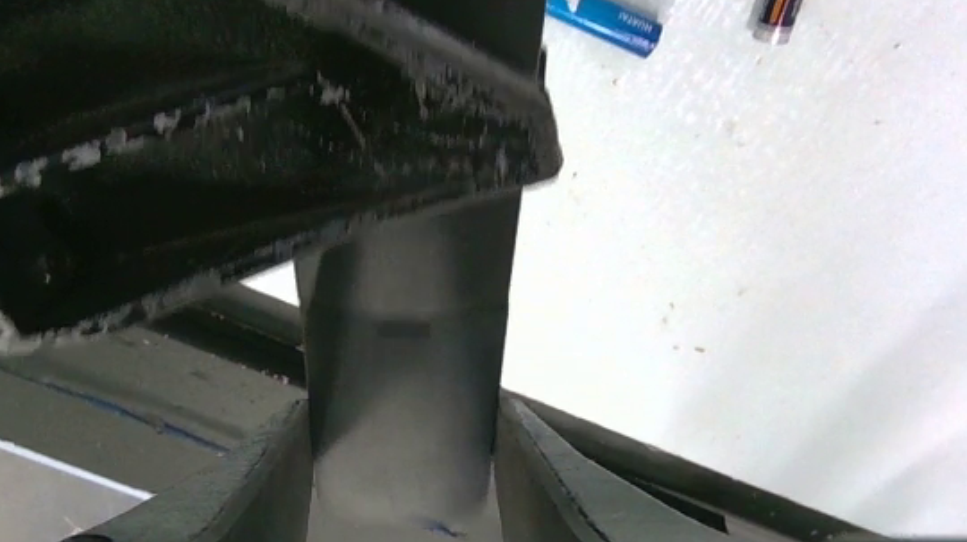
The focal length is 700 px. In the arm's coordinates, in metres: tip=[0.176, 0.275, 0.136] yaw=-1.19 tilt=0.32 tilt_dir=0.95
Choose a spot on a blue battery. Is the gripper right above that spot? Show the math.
Blue battery: at (573, 4)
Going straight down, the gripper lands at: (403, 410)
Gap right in the image ≈ 0.030 m
Gap up in the image ≈ 0.061 m
Image right, in the arm's axes = (cos(yaw), sin(yaw)) = (cos(-1.19), sin(-1.19)) = (0.372, -0.928)
Image up, in the arm's axes = (-sin(yaw), cos(yaw)) = (0.928, 0.372)
Move = gap right × image right + gap up × image up = 0.030 × (0.372, -0.928) + 0.061 × (0.928, 0.372) = (0.068, -0.005) m
Target = tip + move = (0.176, 0.275) + (0.068, -0.005) = (0.244, 0.270) m
Length of the move = √(0.068² + (-0.005)²) = 0.068 m
Lined up (within 0.02 m)? 0.068 ≥ 0.02, so no
